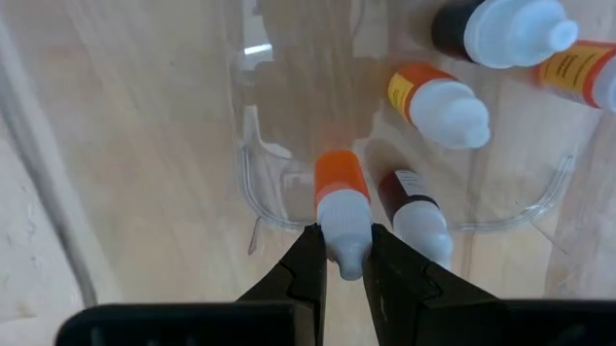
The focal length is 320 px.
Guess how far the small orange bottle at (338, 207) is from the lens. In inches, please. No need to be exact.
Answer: Approximately 4 inches
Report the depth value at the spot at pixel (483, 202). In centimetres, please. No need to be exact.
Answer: Approximately 15 centimetres
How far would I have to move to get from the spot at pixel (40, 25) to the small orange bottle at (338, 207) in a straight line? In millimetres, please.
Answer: Approximately 120 millimetres
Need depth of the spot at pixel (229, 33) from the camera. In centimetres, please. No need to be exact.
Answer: Approximately 11 centimetres
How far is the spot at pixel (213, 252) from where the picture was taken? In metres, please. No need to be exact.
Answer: Approximately 0.16 metres
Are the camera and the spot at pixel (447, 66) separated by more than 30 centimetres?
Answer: No
